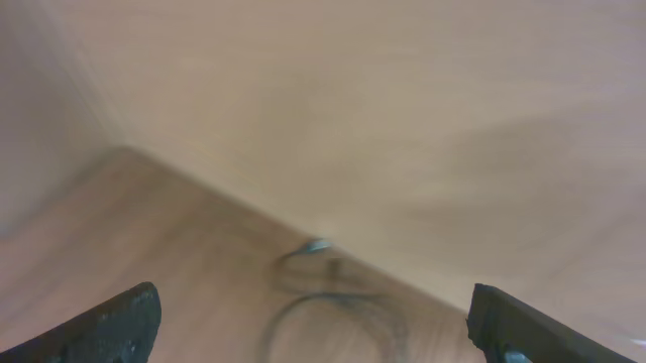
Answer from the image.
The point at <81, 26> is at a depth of forty centimetres.
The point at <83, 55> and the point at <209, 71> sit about twenty-five centimetres from each other.
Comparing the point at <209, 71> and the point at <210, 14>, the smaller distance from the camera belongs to the point at <210, 14>.
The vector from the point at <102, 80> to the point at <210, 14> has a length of thirty centimetres.
